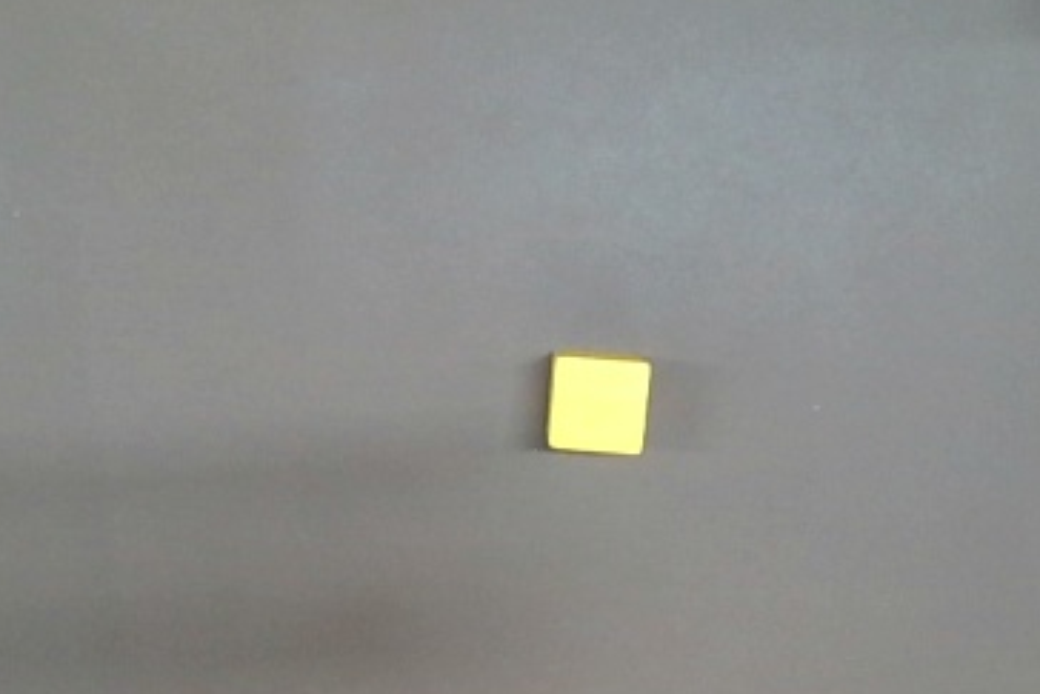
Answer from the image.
Question: How wide is the yellow block from the gripper's point of view?
Options: 11 cm | 21 cm | 3 cm | 6 cm
Answer: 6 cm

Question: What's the range from the camera to the yellow block?
Options: 58 cm | 87 cm | 39 cm
Answer: 58 cm

